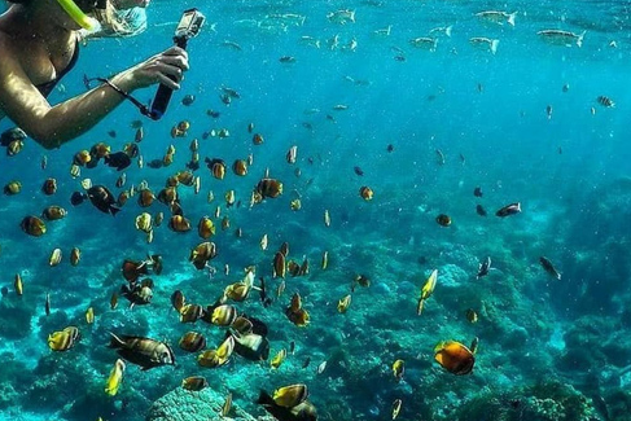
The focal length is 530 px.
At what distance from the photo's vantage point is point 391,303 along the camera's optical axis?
1745 centimetres

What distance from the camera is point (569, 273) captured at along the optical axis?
2388 centimetres

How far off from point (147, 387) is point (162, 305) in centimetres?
421

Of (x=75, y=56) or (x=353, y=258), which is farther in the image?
(x=353, y=258)

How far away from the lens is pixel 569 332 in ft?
62.8

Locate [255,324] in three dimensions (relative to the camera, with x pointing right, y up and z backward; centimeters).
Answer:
(-73, -138, -631)

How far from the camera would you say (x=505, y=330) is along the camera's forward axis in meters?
17.2

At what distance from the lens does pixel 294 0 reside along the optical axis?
30356 mm

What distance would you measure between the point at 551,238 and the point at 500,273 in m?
8.98

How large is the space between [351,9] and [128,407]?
1097 inches

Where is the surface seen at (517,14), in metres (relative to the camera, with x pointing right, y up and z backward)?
(11.35, 11.11, -31.44)

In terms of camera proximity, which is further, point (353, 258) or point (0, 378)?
point (353, 258)

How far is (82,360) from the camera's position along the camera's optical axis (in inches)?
514

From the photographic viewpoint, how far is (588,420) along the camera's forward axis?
11.0 m

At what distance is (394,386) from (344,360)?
1478 mm

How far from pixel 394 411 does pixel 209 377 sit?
6659 mm

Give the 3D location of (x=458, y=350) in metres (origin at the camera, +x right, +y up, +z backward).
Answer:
(1.21, -1.21, -4.70)

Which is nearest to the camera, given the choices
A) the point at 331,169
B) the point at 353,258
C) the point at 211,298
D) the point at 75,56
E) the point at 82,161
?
the point at 75,56

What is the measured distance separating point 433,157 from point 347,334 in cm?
3409

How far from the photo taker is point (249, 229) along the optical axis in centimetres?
2323

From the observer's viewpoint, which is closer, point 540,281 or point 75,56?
point 75,56

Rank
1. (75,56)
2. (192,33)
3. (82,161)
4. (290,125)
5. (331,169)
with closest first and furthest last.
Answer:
1. (192,33)
2. (75,56)
3. (82,161)
4. (331,169)
5. (290,125)

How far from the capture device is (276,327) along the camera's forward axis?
48.3 feet
